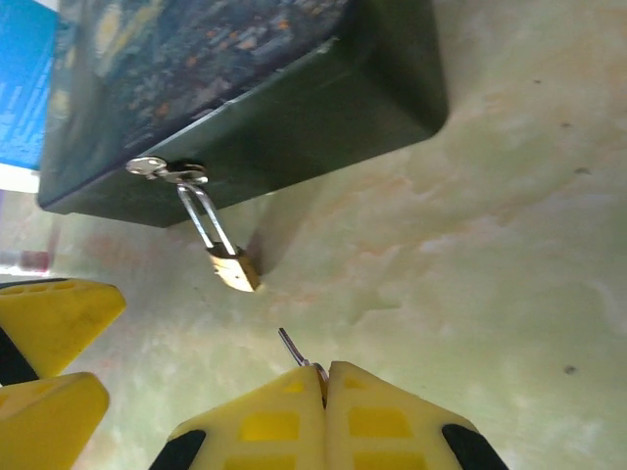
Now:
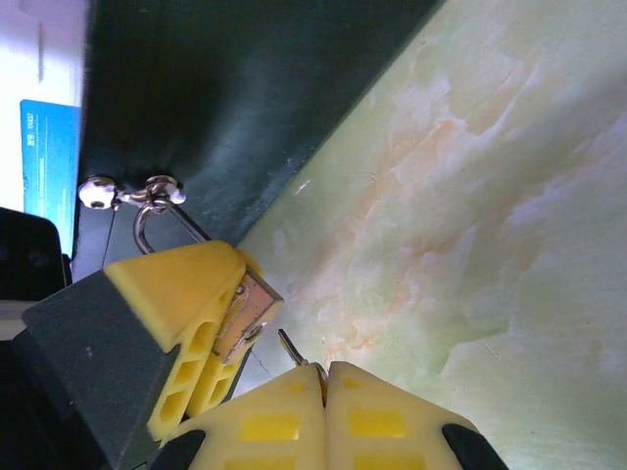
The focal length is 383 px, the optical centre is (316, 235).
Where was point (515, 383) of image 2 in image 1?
[396, 336]
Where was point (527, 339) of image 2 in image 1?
[409, 313]
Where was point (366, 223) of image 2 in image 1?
[329, 221]
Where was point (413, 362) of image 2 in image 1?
[338, 316]
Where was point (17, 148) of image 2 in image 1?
out of view
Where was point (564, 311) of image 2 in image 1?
[432, 303]
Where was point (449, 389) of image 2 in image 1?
[357, 335]
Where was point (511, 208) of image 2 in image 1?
[422, 241]
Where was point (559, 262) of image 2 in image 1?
[437, 277]
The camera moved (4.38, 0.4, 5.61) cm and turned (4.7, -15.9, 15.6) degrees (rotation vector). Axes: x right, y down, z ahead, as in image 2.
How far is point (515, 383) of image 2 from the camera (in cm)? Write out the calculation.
Match in image 1: (396, 336)
Lens distortion: small
Corrected for the turn = (396, 336) rotated by (-4.7, 15.9, -15.6) degrees = (553, 339)
Parallax in y = 339 - 383 = -44 px
Pixels from centre = 339 - 235 = 104 px
Depth = (focal length * move down - pixels from centre * move ahead) / parallax = (383 * 0.4 - 104 * 5.61) / (-44) = (153.2 - 583.44) / (-44) = -430.24 / (-44) = 9.8 cm
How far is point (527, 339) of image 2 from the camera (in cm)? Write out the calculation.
Match in image 1: (409, 313)
Lens distortion: small
Corrected for the turn = (409, 313) rotated by (-4.7, 15.9, -15.6) degrees = (561, 310)
Parallax in x = 561 - 527 = 34 px
Pixels from centre = 561 - 316 = 245 px
Depth = (focal length * move right - pixels from centre * move ahead) / parallax = (383 * 4.38 - 245 * 5.61) / 34 = (1677.54 - 1374.45) / 34 = 303.09 / 34 = 8.9 cm
